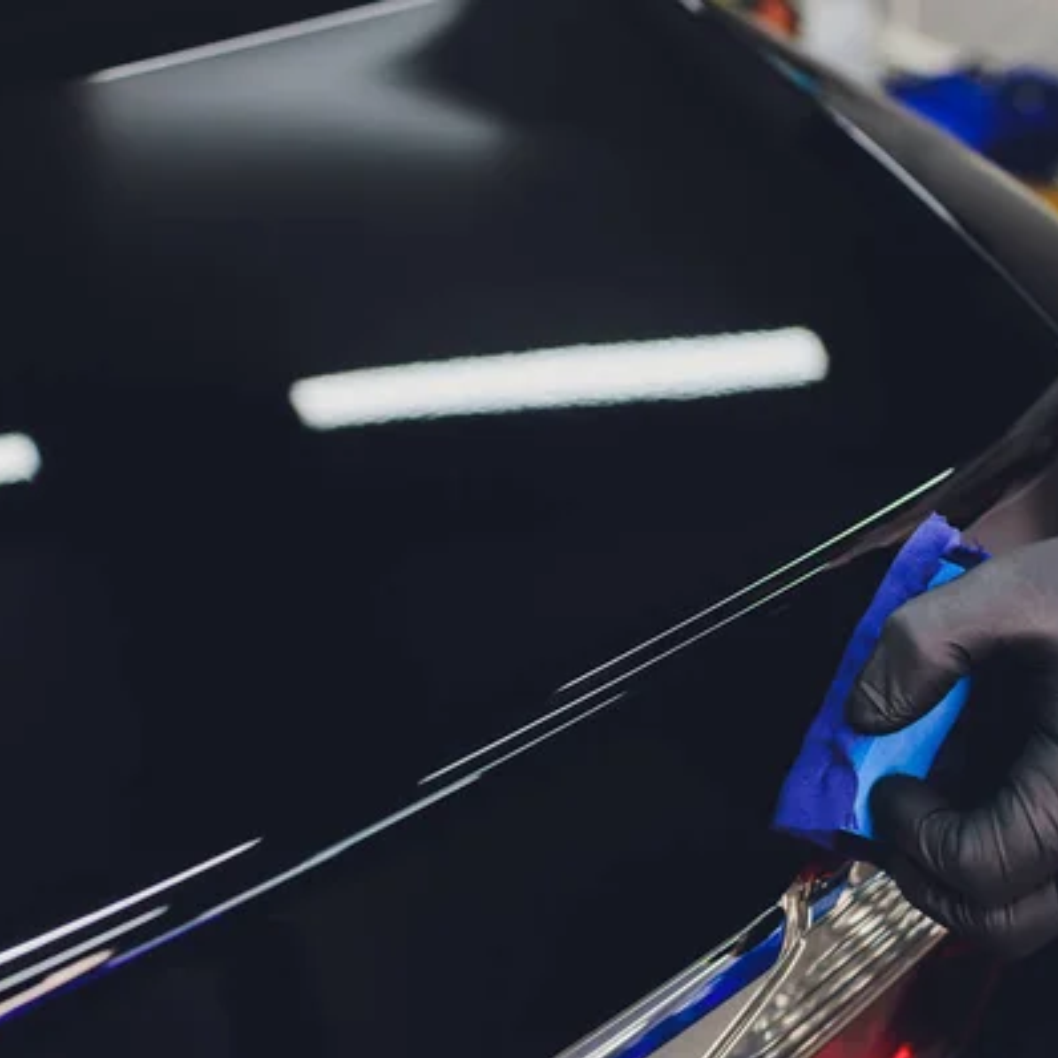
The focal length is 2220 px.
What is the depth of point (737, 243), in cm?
60.8
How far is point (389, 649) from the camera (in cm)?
50.8
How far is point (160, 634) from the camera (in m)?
0.500
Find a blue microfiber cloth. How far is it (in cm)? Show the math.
Pixel: (865, 756)
Edges: (814, 841), (947, 525)
Size in the image = √((947 − 814)² + (841 − 525)²) = 343 px
Physical size ≈ 8.5 cm
Depth = focal length × physical size ÷ size in the image = 2220 × 8.5 ÷ 343 = 55.0 cm
